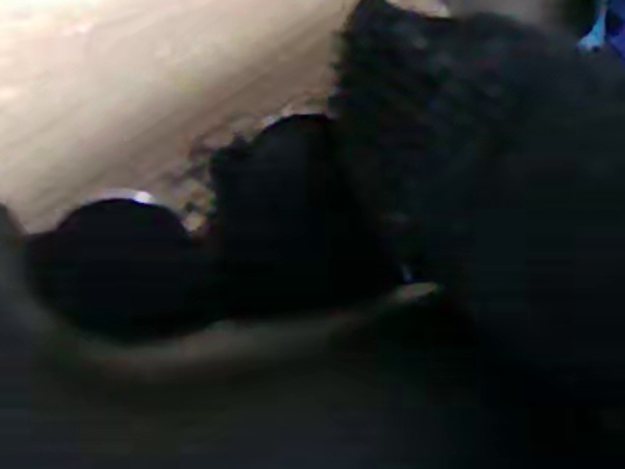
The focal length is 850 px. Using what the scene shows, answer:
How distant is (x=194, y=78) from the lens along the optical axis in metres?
0.241

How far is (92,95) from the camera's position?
213 mm

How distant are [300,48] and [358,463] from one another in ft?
0.720

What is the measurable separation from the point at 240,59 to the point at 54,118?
6.1 centimetres

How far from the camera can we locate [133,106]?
0.764 ft

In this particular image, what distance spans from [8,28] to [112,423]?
12.2 cm

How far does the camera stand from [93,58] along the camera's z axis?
20.0 centimetres

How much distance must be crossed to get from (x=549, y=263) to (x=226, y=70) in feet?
0.631

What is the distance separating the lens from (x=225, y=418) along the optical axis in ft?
0.229

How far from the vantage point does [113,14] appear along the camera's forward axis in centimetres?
18.8

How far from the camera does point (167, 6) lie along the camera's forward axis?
199 millimetres

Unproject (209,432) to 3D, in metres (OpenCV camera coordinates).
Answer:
(-0.008, 0.015, 0.069)

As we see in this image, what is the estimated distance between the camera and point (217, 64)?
242 mm

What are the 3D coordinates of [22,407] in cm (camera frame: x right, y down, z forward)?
(-2.2, 1.3, 7.0)

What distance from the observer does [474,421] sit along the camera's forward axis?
0.230ft

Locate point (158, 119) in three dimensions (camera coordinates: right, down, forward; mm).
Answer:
(-43, -34, 251)
